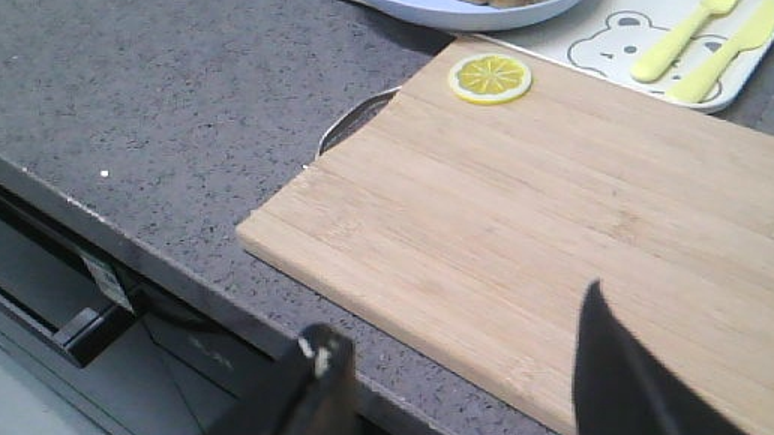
Q: Compared with the jaws, is the cutting board @ (761, 258) on the left or the right?
A: Right
Q: how far in front of the tool tip is the cutting board @ (761, 258), along the approach
(in mm)
A: 252 millimetres
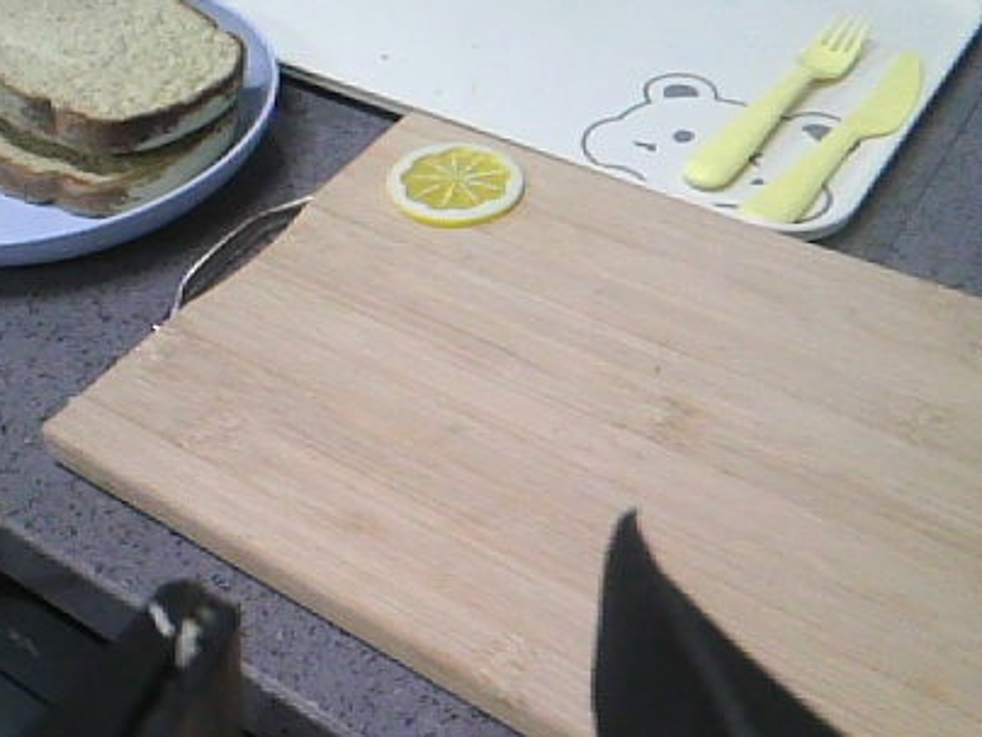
Q: Compared with the jaws, is the cutting board @ (898, 475) on the left or the right?
A: Right
Q: how far in front of the tool tip is the cutting board @ (898, 475), along the approach
(in mm)
A: 252 millimetres
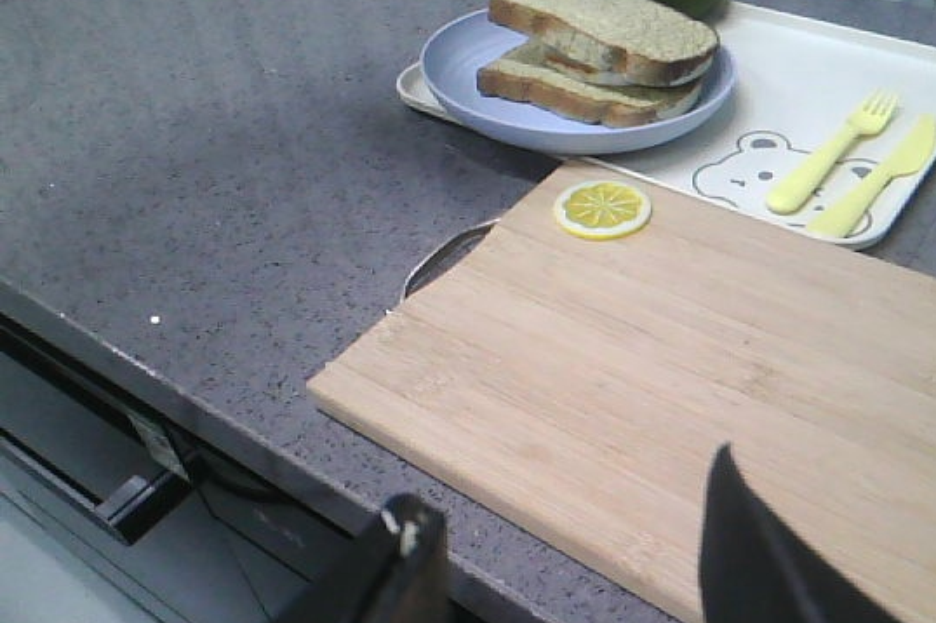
Q: Compared with the jaws, is the cutting board @ (917, 418) on the left or the right?
A: Right
Q: how far in front of the tool tip is the cutting board @ (917, 418), along the approach
(in mm)
A: 252 millimetres
